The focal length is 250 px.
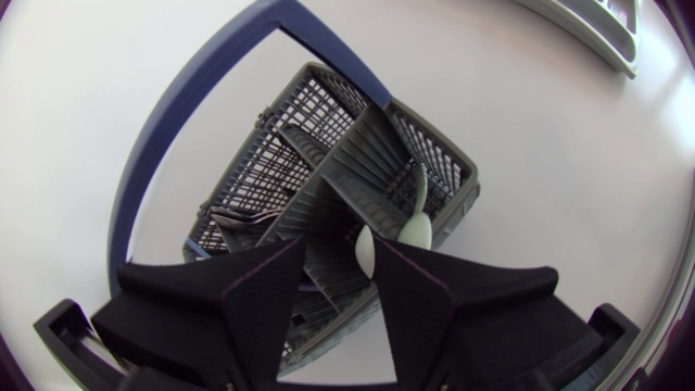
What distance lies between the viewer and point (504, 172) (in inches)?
7.61

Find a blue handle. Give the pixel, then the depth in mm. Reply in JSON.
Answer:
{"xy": [178, 124], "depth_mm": 70}

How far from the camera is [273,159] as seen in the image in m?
0.216

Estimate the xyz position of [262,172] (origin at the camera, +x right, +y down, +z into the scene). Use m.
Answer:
(-0.068, -0.005, 0.216)

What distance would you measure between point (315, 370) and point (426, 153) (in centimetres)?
27.2

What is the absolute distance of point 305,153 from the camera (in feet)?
0.575

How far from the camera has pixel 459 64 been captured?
9.35 inches

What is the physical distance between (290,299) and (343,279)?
78 millimetres

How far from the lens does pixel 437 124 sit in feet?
0.778

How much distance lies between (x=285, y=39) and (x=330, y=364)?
0.520 meters

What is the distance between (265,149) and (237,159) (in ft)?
0.084

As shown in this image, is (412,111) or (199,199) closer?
(412,111)

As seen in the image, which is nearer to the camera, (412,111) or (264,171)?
(412,111)

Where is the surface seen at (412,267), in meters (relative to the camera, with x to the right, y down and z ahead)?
(0.021, 0.026, 0.064)

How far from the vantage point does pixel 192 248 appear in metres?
0.206

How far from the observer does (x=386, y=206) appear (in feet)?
0.524

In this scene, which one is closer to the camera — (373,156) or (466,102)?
(373,156)

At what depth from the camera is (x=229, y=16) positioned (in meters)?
0.442
